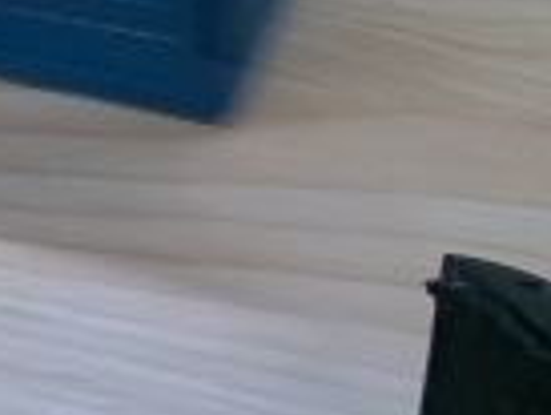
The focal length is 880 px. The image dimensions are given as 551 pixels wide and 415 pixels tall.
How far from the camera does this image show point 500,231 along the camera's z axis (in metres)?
0.169

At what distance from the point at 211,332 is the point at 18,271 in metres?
0.037

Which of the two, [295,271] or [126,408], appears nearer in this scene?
[126,408]

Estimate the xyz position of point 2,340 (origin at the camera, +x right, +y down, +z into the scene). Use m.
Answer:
(-0.047, 0.023, 0.145)

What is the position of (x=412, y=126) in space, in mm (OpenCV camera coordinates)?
(26, -16, 184)

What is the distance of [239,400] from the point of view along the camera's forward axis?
14.2cm

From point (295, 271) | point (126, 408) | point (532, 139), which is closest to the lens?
point (126, 408)

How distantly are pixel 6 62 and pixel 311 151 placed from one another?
0.066 metres

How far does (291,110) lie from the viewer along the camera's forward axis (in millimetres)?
185

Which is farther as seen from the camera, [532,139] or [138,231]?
[532,139]

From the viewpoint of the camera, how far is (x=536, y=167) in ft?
0.590

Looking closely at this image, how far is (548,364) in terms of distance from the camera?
0.269ft

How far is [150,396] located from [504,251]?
0.070m

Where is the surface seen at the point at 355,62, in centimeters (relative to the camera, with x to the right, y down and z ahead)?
(1.6, -3.0, 19.6)

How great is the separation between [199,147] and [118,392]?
5.7 cm

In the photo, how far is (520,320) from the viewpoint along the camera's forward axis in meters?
0.089

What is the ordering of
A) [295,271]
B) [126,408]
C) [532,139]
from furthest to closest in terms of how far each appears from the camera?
[532,139] > [295,271] > [126,408]

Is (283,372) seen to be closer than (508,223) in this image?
Yes

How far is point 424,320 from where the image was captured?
155mm

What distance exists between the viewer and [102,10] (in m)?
0.165

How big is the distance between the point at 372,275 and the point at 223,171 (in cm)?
3.6

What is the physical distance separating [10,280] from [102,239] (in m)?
0.019

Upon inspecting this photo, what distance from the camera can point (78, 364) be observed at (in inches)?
5.65
